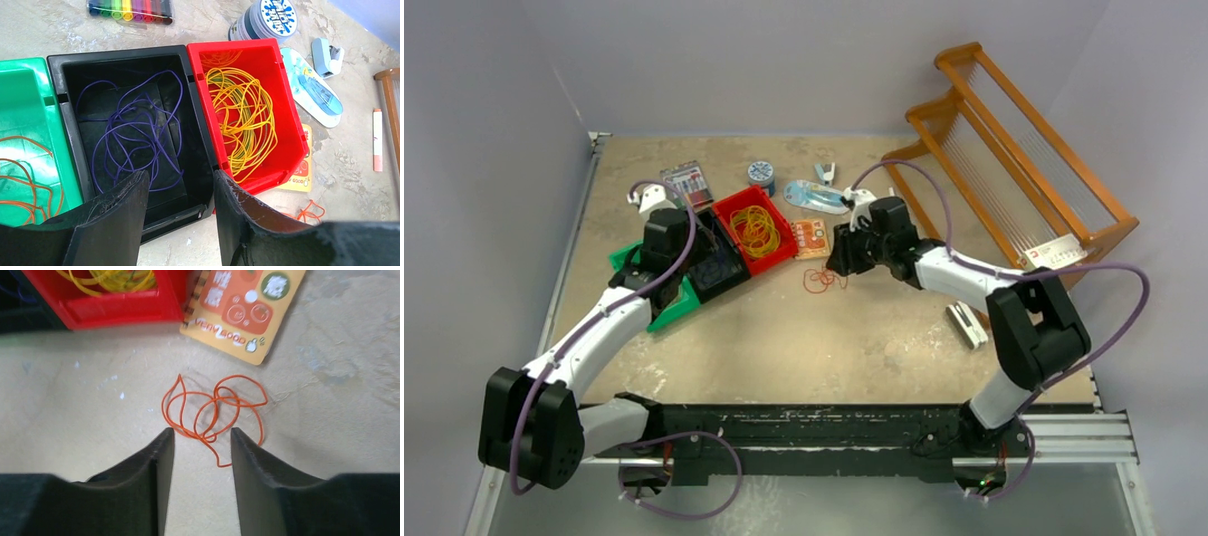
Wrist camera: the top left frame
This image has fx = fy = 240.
> Is the fingertip distance to the black bin at (115,53) shorter than 7 cm?
no
> Please report the distance between the lens and the green bin at (3,100).
around 20.9 cm
> Give the lateral move that would center the gripper on the green bin at (3,100).
left: 16.0 cm
